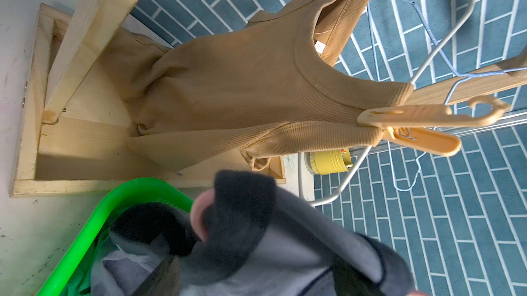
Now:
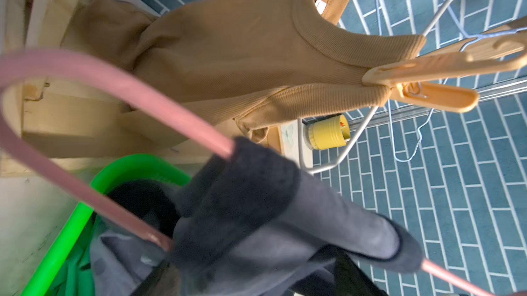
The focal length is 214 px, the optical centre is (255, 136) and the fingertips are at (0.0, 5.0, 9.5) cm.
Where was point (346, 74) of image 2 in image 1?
[343, 114]
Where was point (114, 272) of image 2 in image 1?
out of view
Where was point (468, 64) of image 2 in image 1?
[447, 117]
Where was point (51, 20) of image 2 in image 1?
[79, 60]
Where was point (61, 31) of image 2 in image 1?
[86, 68]
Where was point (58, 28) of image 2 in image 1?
[84, 66]
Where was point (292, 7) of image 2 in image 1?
[294, 48]
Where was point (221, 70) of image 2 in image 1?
[227, 101]
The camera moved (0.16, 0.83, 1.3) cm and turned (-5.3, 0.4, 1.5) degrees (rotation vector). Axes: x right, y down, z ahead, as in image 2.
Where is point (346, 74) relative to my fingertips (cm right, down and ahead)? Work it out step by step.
In image 1: (343, 114)
Lens distortion: small, but non-square pixels can throw off triangulation
Depth by eye ≈ 16.1 cm
Right of the camera ≈ 6.9 cm
Down from the camera ≈ -4.4 cm
From the fingertips = (right, down, depth) - fingertips = (6.9, -4.4, 16.1) - (0.0, 5.0, 9.5) = (6.9, -9.4, 6.6) cm
Between the fingers? no
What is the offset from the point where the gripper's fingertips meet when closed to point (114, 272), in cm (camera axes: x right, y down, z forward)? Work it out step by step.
In image 1: out of view, so can't triangulate
Depth by eye ≈ 24.7 cm
Right of the camera ≈ -16.3 cm
Down from the camera ≈ 14.6 cm
From the fingertips = (right, down, depth) - fingertips = (-16.3, 14.6, 24.7) - (0.0, 5.0, 9.5) = (-16.3, 9.6, 15.2) cm
Between the fingers? no
